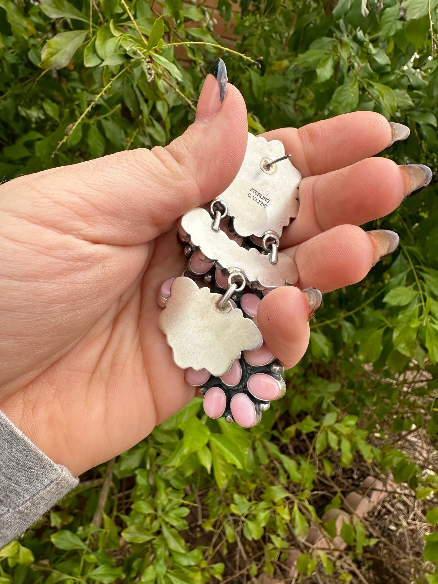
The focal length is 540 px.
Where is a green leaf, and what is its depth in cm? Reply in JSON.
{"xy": [61, 49], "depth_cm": 27.6}
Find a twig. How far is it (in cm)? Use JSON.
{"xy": [211, 44], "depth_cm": 26.5}
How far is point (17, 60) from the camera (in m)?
0.334
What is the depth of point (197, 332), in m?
0.268
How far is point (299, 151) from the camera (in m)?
0.306
